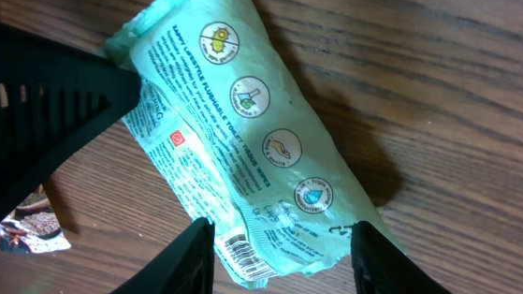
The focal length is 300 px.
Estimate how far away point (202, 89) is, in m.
0.099
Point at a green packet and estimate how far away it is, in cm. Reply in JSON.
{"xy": [228, 130], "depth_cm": 9.9}
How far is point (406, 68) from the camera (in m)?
0.108
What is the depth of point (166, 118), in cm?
11.7
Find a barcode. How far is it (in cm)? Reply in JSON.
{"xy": [253, 265], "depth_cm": 12.3}
